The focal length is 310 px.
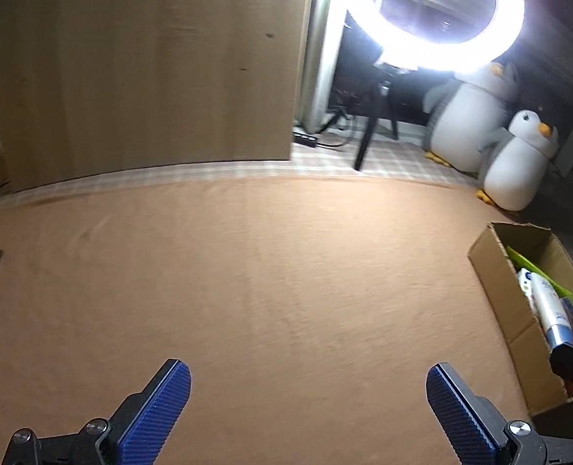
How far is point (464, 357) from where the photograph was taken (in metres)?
0.271

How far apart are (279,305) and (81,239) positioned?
0.922ft

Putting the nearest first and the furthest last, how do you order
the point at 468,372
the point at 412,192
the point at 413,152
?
the point at 468,372 < the point at 412,192 < the point at 413,152

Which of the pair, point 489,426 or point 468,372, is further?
point 468,372

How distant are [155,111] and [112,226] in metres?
0.183

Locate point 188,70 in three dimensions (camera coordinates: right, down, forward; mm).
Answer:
(-145, -241, 385)

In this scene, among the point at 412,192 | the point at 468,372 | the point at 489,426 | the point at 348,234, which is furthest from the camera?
the point at 412,192

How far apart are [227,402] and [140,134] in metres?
0.403

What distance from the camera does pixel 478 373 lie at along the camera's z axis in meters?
0.257

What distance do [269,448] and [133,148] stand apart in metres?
0.455

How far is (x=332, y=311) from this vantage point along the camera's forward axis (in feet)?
0.996

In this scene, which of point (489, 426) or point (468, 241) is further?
point (468, 241)

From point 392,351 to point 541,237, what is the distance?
0.340 m

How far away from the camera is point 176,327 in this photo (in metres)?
0.277

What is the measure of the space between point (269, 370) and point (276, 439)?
0.214 ft

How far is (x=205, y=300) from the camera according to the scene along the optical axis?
0.985 ft

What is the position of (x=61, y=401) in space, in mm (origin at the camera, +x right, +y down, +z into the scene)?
(-226, 152, 203)

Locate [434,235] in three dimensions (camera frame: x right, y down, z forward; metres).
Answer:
(0.211, 0.000, 0.402)

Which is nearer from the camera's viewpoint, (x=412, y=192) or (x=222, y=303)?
(x=222, y=303)

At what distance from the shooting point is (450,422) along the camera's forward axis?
75mm

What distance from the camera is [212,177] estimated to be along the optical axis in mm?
448

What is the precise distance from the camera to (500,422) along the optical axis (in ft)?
0.190

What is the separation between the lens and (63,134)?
390 millimetres
